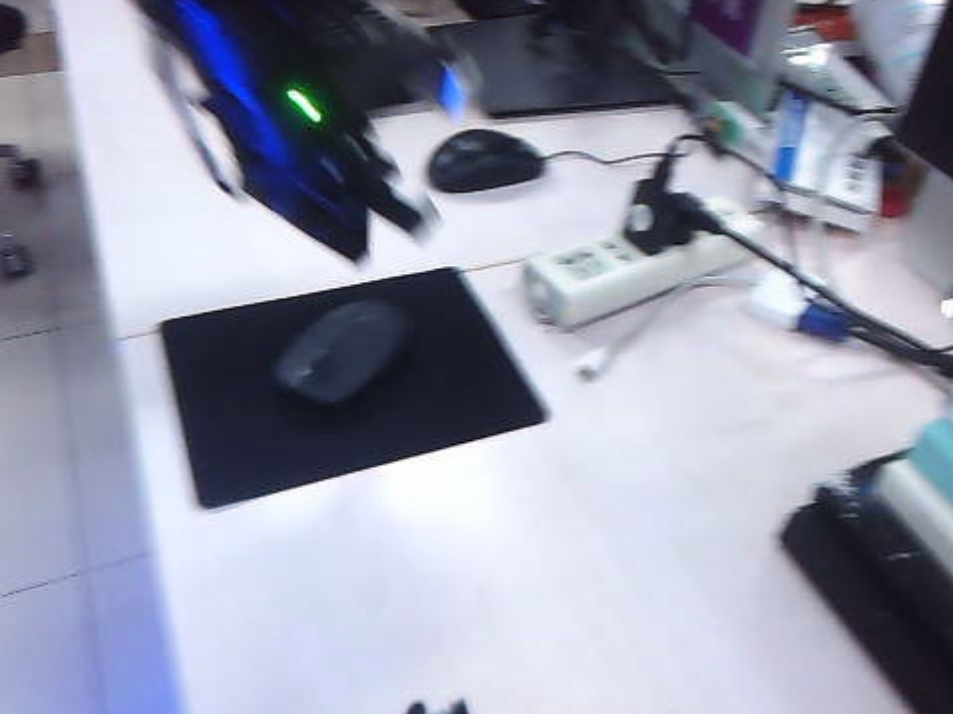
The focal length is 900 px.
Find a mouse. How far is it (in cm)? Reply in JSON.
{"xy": [480, 160], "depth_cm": 78.4}
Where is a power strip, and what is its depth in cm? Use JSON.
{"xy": [577, 285], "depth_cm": 64.0}
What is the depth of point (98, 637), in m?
1.247
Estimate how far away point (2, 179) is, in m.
2.100
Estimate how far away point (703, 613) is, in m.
0.483
